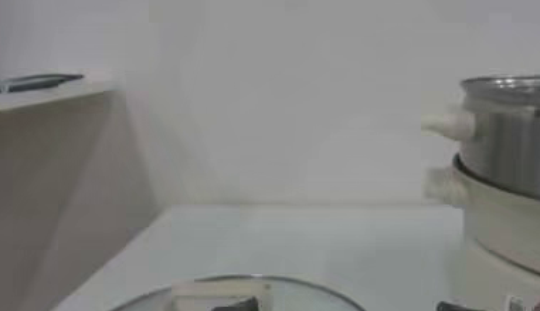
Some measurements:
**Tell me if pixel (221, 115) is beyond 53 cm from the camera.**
yes

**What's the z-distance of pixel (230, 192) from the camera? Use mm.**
Approximately 799 mm.

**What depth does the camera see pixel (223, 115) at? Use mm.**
779 mm from the camera.

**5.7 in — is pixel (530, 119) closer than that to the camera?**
no

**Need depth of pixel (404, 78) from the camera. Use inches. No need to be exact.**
Around 28 in.

